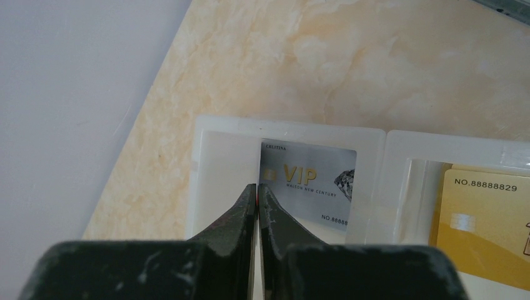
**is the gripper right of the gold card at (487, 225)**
Nope

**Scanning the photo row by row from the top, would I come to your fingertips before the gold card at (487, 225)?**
Yep.

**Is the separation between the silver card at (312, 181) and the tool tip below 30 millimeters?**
Nope

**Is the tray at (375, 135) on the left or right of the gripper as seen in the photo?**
I'm going with right.

